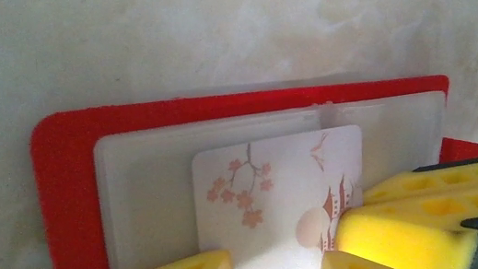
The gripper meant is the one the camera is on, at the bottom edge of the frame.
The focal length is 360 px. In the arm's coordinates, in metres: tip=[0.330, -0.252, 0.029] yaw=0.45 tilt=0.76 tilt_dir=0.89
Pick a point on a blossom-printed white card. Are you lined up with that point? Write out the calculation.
Blossom-printed white card: pixel (273, 196)
Where the gripper would land if it went straight down: (260, 259)
Error right in the image ≈ 0.005 m
Error up in the image ≈ 0.017 m
Image right, in the arm's axes = (cos(yaw), sin(yaw)) = (cos(0.45), sin(0.45)) = (0.900, 0.435)
Image up, in the arm's axes = (-sin(yaw), cos(yaw)) = (-0.435, 0.900)
Move = error right × image right + error up × image up = 0.005 × (0.900, 0.435) + 0.017 × (-0.435, 0.900) = (-0.003, 0.017) m
Target = tip + move = (0.330, -0.252) + (-0.003, 0.017) = (0.327, -0.235) m
Length of the move = √((-0.003)² + 0.017²) = 0.017 m
Lined up (within 0.02 m)? 0.017 < 0.02, so yes
